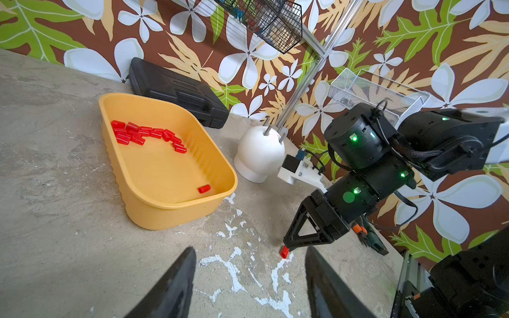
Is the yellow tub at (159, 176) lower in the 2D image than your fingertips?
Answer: no
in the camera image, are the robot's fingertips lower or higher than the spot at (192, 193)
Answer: lower
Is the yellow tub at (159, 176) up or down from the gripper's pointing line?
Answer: down
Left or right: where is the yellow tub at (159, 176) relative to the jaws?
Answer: left
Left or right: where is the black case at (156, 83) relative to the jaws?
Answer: left
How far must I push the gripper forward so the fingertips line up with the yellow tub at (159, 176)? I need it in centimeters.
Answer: roughly 19.4cm
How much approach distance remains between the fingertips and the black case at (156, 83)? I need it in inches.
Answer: roughly 15.1in
